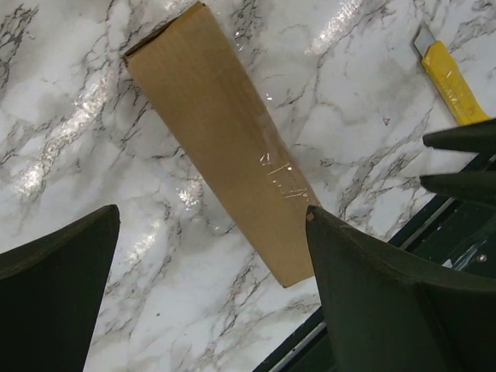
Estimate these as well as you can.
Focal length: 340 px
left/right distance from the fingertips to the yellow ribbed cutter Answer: I'd say 199 millimetres right.
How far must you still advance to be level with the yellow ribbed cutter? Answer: The yellow ribbed cutter: 182 millimetres.
